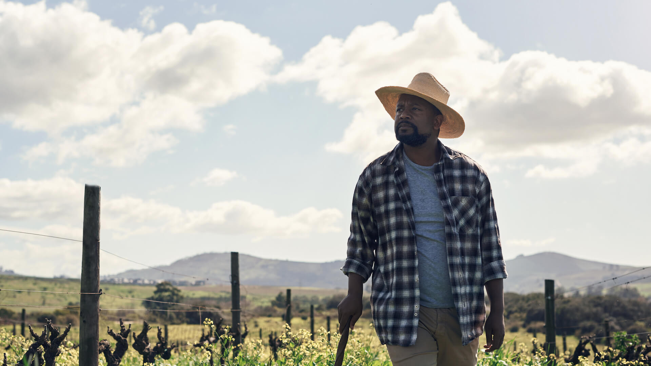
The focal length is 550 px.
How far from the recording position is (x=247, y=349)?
7.12 meters

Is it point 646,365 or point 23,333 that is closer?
point 646,365

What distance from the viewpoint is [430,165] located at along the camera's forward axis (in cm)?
389

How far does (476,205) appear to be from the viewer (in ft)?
12.4

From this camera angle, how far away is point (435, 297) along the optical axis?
3.49m

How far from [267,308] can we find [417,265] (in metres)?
71.6

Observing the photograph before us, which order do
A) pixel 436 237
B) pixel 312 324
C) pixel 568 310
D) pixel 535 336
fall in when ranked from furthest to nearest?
pixel 568 310, pixel 535 336, pixel 312 324, pixel 436 237

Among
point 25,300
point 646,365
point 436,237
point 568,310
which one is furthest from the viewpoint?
point 25,300

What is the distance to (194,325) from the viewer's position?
4144cm

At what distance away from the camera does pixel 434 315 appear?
3.46m

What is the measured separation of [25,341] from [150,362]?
2627mm

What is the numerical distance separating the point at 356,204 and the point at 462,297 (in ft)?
3.09

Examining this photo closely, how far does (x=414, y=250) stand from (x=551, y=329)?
25.4 feet

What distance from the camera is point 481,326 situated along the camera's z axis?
11.8 feet

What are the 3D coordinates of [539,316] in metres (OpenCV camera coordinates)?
(16.52, 10.31, 42.72)

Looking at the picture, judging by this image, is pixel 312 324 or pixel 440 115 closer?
pixel 440 115

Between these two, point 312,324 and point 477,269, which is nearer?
point 477,269

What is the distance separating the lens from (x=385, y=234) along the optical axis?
367 cm

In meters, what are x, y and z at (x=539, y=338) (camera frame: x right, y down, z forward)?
(12.85, 9.31, 33.16)

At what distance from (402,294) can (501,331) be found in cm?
71

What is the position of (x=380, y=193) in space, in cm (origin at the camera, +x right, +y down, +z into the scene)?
(37, 7, 376)

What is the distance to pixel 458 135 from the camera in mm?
4445

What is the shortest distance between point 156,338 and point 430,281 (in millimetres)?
27018
